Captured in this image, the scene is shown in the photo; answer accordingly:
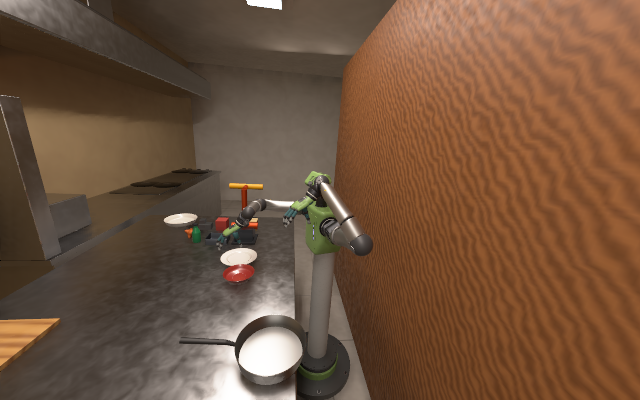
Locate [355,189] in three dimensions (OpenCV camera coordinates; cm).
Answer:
(33.4, -9.9, 215.1)

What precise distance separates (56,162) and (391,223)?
126.17 inches

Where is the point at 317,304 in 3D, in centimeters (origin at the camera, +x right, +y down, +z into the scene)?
(-1.7, 73.0, 159.7)

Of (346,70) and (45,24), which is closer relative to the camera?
(45,24)

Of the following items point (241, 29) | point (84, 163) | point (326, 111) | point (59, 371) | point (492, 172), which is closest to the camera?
point (492, 172)

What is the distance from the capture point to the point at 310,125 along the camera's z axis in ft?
18.417

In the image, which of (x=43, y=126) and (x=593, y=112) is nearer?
(x=593, y=112)

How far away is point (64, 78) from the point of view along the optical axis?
231.4 centimetres

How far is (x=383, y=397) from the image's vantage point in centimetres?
140.1

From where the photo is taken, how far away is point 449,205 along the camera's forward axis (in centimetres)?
87.3

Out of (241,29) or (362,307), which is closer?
(362,307)

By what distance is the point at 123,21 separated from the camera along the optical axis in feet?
10.104

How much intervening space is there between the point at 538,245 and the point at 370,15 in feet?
9.837

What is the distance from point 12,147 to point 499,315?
2.285 metres

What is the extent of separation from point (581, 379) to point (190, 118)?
6259mm

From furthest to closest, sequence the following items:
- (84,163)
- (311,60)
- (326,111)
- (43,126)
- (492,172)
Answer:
(326,111), (311,60), (84,163), (43,126), (492,172)

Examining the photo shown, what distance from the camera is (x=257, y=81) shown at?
5.216m

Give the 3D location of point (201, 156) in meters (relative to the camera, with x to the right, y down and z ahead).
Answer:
(-2.865, -1.052, 5.526)

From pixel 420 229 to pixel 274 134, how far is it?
16.691 ft

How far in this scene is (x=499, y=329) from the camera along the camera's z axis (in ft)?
2.139

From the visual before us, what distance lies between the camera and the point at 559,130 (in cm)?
52.1

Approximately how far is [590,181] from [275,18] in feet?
11.123

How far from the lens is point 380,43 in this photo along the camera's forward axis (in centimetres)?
163.5
